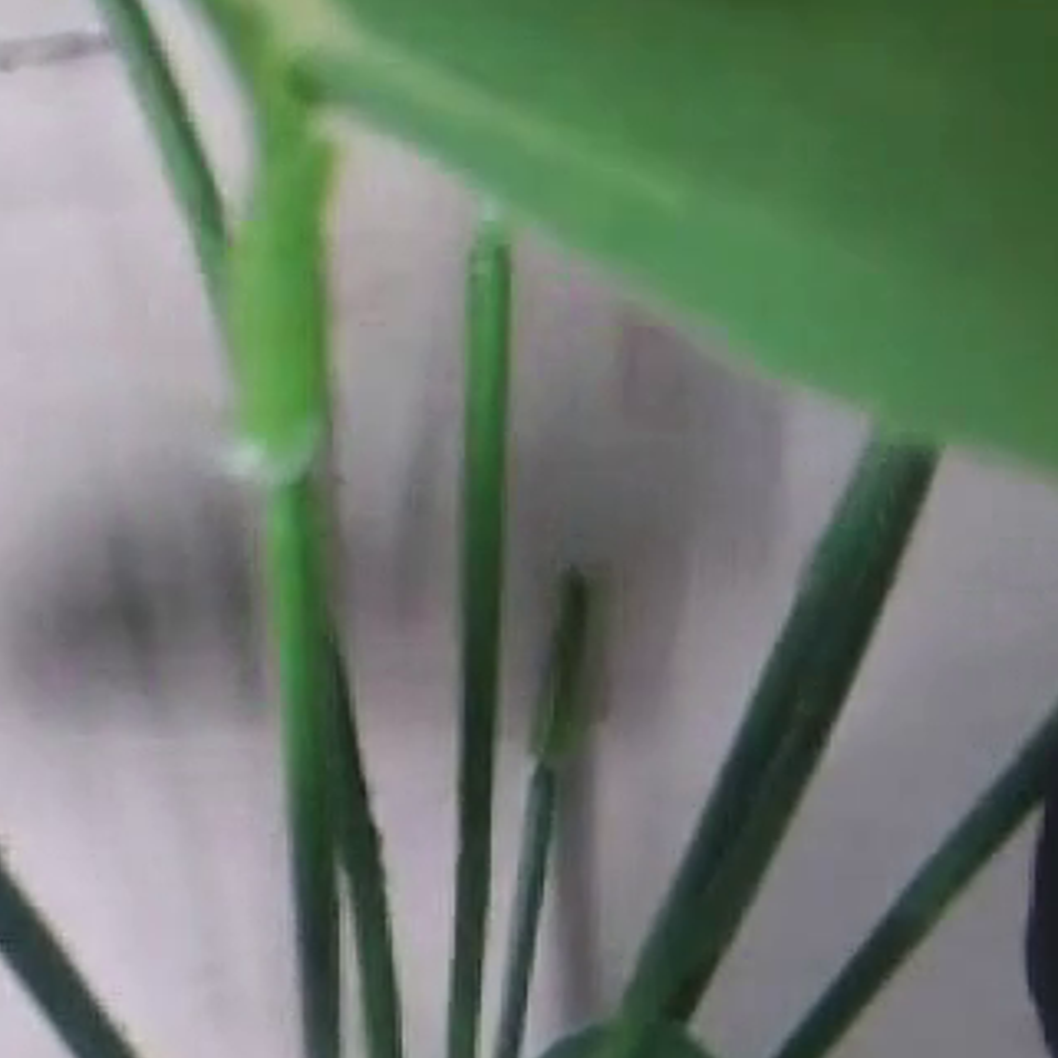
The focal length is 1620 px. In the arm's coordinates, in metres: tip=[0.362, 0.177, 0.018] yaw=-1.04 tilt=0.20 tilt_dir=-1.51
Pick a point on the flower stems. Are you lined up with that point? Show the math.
Flower stems: pixel (298, 519)
Going straight down, the gripper lands at: (329, 591)
Error right in the picture ~ -0.003 m
Error up in the picture ~ 0.007 m
Picture right, in the arm's axes = (cos(yaw), sin(yaw)) = (cos(-1.04), sin(-1.04)) = (0.506, -0.862)
Picture up, in the arm's axes = (-sin(yaw), cos(yaw)) = (0.862, 0.506)
Move = error right * picture right + error up * picture up = -0.003 * (0.506, -0.862) + 0.007 * (0.862, 0.506) = (0.005, 0.006) m
Target = tip + move = (0.362, 0.177) + (0.005, 0.006) = (0.367, 0.183) m
Length of the move = sqrt(0.005**2 + 0.006**2) = 0.008 m
Lined up (within 0.02 m)? 0.008 < 0.02, so yes
